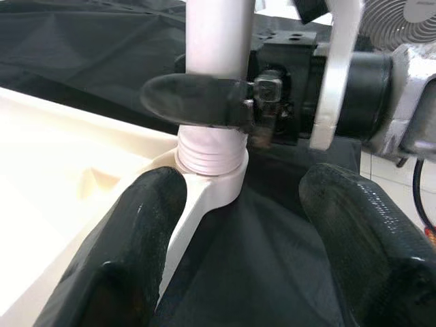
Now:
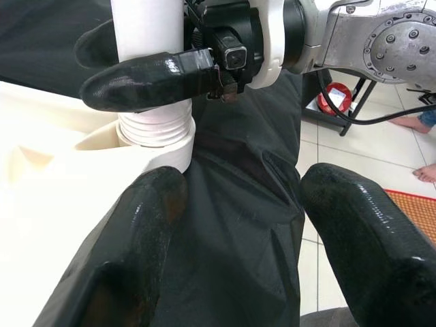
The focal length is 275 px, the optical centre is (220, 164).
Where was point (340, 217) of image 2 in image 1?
on the gripper
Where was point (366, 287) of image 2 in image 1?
on the gripper
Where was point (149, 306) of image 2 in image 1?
on the gripper
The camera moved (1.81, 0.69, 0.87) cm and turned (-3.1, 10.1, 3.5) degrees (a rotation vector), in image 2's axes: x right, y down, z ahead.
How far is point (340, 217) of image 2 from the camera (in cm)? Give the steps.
In image 1: it moves with the camera, so can't triangulate
Estimated depth: about 7.4 cm
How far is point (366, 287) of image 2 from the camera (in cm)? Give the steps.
In image 1: it moves with the camera, so can't triangulate
Estimated depth: about 6.4 cm
